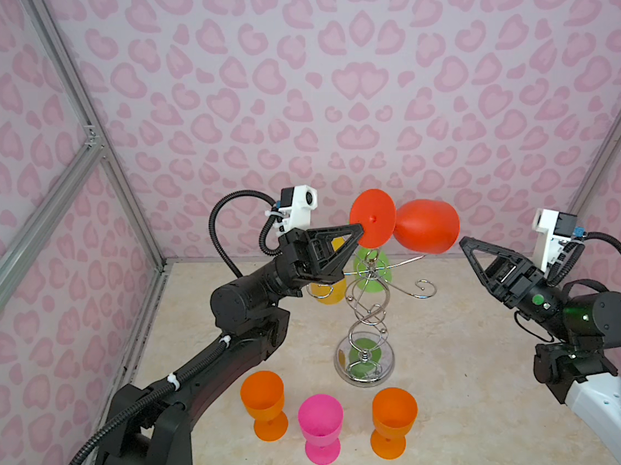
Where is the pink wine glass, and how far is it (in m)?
(322, 414), 0.774 m
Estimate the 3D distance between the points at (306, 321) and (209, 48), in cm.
64.7
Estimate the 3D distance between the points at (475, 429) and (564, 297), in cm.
44.1
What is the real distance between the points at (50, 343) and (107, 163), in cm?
44.0
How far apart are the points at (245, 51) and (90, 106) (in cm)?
35.9
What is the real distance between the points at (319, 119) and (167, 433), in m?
0.761
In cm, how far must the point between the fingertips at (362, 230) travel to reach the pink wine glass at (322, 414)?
39.3
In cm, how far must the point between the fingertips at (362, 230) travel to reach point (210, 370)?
26.6
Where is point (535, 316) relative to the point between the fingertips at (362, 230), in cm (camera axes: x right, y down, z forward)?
24.8, 11.6, 4.2
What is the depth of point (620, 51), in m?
0.835
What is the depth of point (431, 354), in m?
1.022
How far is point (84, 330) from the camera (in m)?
0.925
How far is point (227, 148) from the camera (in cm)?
99.2
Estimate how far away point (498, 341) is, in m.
1.045
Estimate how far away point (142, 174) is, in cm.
104.3
